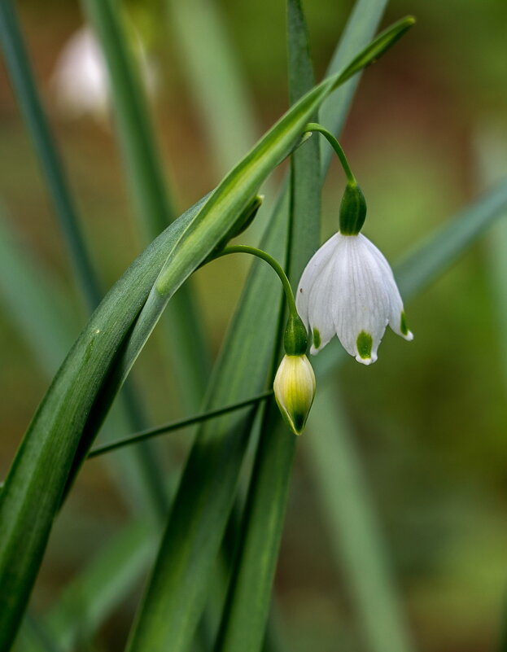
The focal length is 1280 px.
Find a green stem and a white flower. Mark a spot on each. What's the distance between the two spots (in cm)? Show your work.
Green stem: pixel (175, 426), depth ~ 17.2 cm
White flower: pixel (350, 297), depth ~ 15.8 cm
Offset across the image ~ 2.8 cm
Depth offset = 17.2 - 15.8 = 1.4 cm
Total distance = sqrt(offset across the image**2 + depth offset**2) = sqrt(2.8**2 + 1.4**2) = 3.1 cm
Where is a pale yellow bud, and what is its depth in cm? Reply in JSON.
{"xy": [295, 391], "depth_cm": 15.5}
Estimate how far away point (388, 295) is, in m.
0.160
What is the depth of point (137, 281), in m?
0.155
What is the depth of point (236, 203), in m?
0.149
